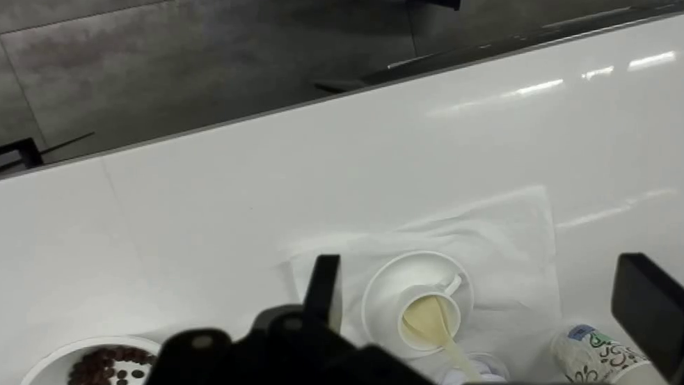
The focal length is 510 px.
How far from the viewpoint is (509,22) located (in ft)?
4.305

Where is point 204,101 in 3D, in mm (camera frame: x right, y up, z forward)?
(-320, 214, 1242)

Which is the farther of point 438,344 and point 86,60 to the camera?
point 86,60

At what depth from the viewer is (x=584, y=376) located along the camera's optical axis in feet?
1.614

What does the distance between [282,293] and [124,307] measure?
0.143m

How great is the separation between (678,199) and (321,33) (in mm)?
907

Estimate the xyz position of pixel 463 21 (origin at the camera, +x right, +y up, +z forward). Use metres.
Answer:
(0.311, 0.436, 1.294)

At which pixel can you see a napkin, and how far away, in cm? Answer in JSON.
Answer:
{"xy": [516, 254], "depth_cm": 53.1}

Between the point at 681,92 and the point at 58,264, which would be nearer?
the point at 58,264

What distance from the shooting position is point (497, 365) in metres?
0.546

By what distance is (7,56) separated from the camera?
1165mm

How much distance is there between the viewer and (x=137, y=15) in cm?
118.3

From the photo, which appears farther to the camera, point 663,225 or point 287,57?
point 287,57

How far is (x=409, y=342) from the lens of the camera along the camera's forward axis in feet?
1.575

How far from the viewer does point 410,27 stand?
127.7cm

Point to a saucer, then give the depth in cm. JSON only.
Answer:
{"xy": [384, 287], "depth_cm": 51.0}

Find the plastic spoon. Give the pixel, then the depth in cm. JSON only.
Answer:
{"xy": [440, 335], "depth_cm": 48.3}

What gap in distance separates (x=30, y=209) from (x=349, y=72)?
0.922 m

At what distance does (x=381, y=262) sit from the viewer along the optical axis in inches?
20.08

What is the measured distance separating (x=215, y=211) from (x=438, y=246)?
0.220 metres
